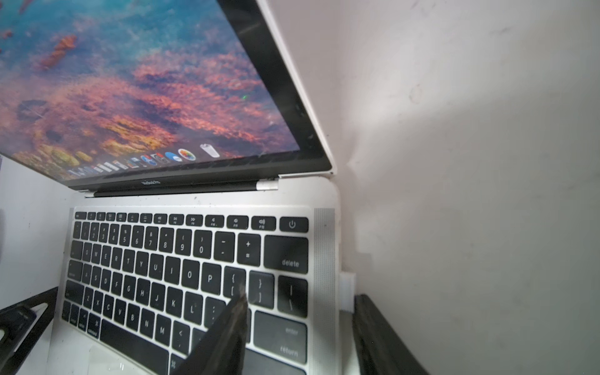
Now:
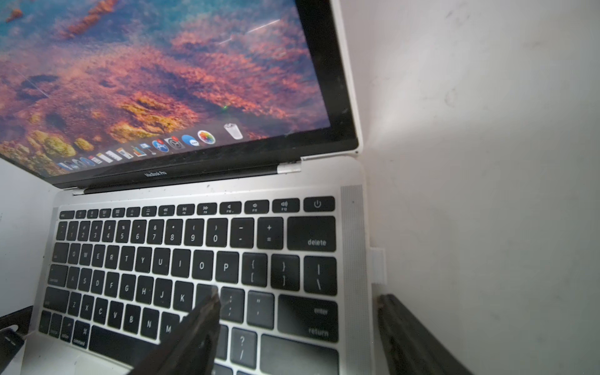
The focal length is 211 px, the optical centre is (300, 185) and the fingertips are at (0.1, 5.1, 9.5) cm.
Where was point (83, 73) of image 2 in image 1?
[65, 99]
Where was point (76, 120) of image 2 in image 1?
[71, 137]
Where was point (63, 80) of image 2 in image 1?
[51, 104]
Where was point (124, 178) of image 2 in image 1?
[126, 185]
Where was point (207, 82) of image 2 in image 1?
[175, 109]
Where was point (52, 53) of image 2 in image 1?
[35, 82]
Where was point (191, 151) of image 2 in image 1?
[176, 165]
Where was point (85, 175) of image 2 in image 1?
[93, 180]
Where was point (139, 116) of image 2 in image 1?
[123, 135]
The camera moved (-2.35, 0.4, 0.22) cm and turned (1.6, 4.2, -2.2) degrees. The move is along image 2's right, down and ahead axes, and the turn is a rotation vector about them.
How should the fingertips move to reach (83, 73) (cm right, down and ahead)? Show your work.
In image 1: (65, 99)
Lens distortion: small
Corrected for the turn = (65, 99) rotated by (-1.6, -4.2, 2.2) degrees = (34, 88)
Disparity in x = 34 - 83 = -49 px
Pixels from centre = 34 - 300 = -266 px
Depth = (focal length * move right - pixels from centre * move ahead) / disparity = (211 * (-2.35) - (-266) * 0.22) / (-49) = (-495.85 - (-58.52)) / (-49) = -437.33 / (-49) = 8.9 cm
Right of the camera ~ -9.2 cm
Down from the camera ~ -4.5 cm
Offset = (right, down, depth) - fingertips = (-9.2, -4.5, 8.9) - (0.1, 5.1, 9.5) = (-9.3, -9.6, -0.6) cm
If I closed now, would that point be between the fingertips? no
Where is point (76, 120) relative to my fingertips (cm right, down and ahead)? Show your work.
In image 1: (71, 137)
Lens distortion: small
Corrected for the turn = (71, 137) rotated by (-1.6, -4.2, 2.2) degrees = (38, 129)
Disparity in x = 38 - 76 = -38 px
Pixels from centre = 38 - 300 = -262 px
Depth = (focal length * move right - pixels from centre * move ahead) / disparity = (211 * (-2.35) - (-262) * 0.22) / (-38) = (-495.85 - (-57.64)) / (-38) = -438.21 / (-38) = 11.5 cm
Right of the camera ~ -12.3 cm
Down from the camera ~ -3.3 cm
Offset = (right, down, depth) - fingertips = (-12.3, -3.3, 11.5) - (0.1, 5.1, 9.5) = (-12.4, -8.4, 2.0) cm
If I closed now, would that point be between the fingertips? no
